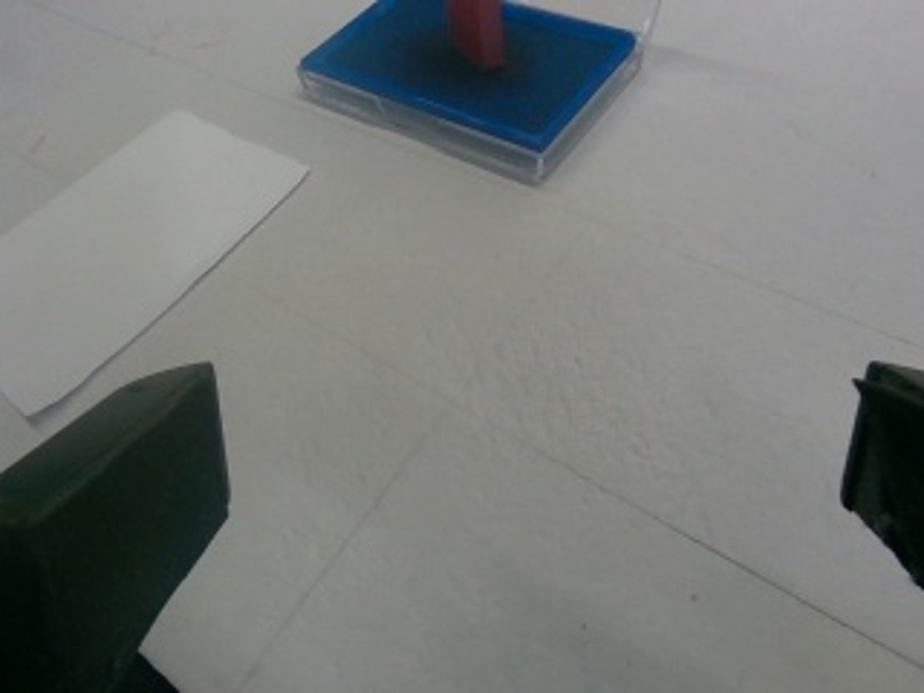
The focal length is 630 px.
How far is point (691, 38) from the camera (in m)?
0.298
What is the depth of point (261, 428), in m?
0.206
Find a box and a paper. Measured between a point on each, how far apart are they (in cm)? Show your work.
Box: at (443, 79), depth ~ 27.4 cm
Paper: at (111, 261), depth ~ 25.8 cm
Difference in the image plane ~ 15.9 cm
Depth difference = 27.4 - 25.8 = 1.6 cm
Straight-line distance = sqrt(difference in the image plane**2 + depth difference**2) = sqrt(15.9**2 + 1.6**2) = 16.0 cm
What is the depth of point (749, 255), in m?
0.224
